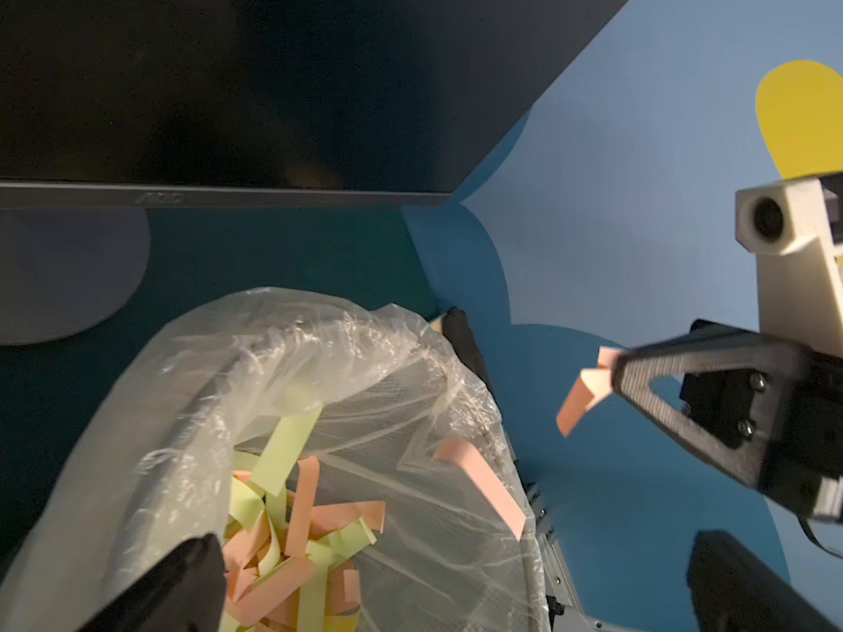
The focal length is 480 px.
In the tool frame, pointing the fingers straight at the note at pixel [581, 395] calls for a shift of 55 mm right and 61 mm down.
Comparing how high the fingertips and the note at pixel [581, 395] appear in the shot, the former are lower.
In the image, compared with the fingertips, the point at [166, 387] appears higher.
